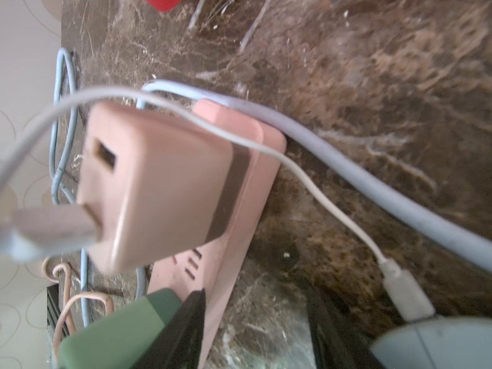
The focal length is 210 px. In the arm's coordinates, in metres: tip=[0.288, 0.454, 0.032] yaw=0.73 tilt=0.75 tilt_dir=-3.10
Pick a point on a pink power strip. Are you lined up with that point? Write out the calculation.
Pink power strip: at (207, 267)
Spot straight below the gripper: (278, 284)
Offset right in the image ≈ -0.022 m
Offset up in the image ≈ 0.012 m
Image right, in the arm's axes = (cos(yaw), sin(yaw)) = (cos(0.73), sin(0.73)) = (0.745, 0.667)
Image up, in the arm's axes = (-sin(yaw), cos(yaw)) = (-0.667, 0.745)
Move = offset right * image right + offset up * image up = -0.022 * (0.745, 0.667) + 0.012 * (-0.667, 0.745) = (-0.024, -0.006) m
Target = tip + move = (0.288, 0.454) + (-0.024, -0.006) = (0.264, 0.448) m
Length of the move = sqrt((-0.024)^2 + (-0.006)^2) = 0.025 m
Lined up (within 0.02 m)? 0.025 >= 0.02, so no
